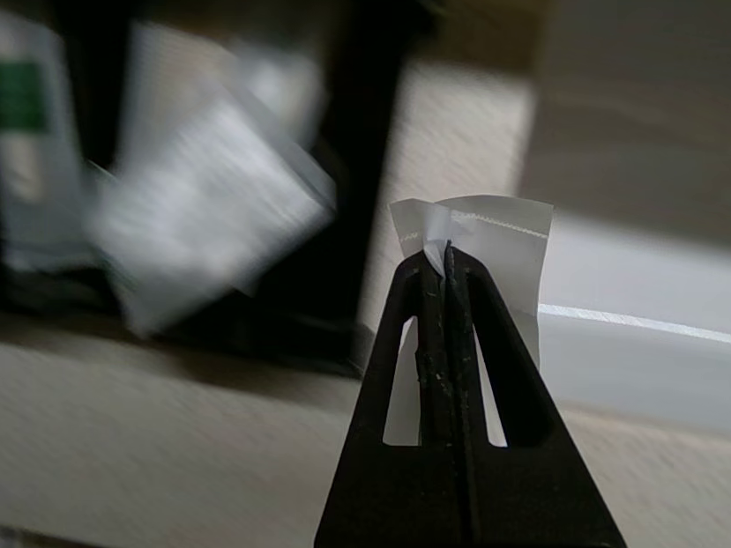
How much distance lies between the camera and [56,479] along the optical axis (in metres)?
0.304

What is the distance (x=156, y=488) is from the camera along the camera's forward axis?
29.9cm

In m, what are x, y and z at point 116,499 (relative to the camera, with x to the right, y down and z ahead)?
(-0.130, 0.118, 0.302)

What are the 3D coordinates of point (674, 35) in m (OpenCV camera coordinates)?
(0.177, -0.137, 0.326)

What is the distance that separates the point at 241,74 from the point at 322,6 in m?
0.038

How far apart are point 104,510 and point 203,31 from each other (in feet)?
0.804

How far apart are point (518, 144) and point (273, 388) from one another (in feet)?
0.527

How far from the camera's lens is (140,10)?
222mm

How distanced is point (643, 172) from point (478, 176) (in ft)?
0.523

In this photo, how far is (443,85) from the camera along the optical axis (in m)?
0.247

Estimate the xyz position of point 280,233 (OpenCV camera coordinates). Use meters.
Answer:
(-0.035, -0.016, 0.241)

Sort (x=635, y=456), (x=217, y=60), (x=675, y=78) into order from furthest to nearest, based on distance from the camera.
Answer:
(x=675, y=78) → (x=635, y=456) → (x=217, y=60)

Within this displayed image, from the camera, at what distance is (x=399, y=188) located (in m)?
0.260

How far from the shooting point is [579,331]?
0.372 m

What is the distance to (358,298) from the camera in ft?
0.812

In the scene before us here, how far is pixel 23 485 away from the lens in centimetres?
30.8

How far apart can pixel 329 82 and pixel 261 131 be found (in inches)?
1.25

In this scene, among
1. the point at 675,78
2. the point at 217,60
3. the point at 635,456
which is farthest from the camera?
the point at 675,78

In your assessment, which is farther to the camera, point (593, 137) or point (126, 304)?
point (593, 137)

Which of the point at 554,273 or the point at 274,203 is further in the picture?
the point at 554,273

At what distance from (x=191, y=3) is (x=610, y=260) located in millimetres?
286

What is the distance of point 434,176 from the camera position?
25.7cm

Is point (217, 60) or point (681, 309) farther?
point (681, 309)
